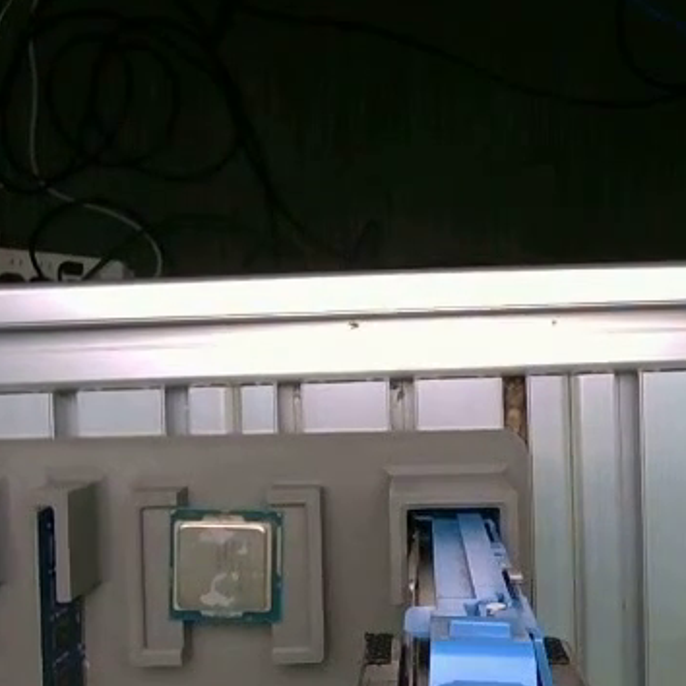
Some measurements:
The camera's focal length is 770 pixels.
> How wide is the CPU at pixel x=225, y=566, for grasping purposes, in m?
roughly 0.037 m
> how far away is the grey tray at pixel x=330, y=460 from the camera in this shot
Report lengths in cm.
Close to 26.4 cm.
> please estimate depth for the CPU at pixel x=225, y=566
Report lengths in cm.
It's roughly 25.1 cm from the lens.
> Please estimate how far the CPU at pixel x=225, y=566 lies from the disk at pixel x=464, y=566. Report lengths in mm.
Roughly 102 mm in a straight line.
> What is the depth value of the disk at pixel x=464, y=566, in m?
The disk at pixel x=464, y=566 sits about 0.185 m away.
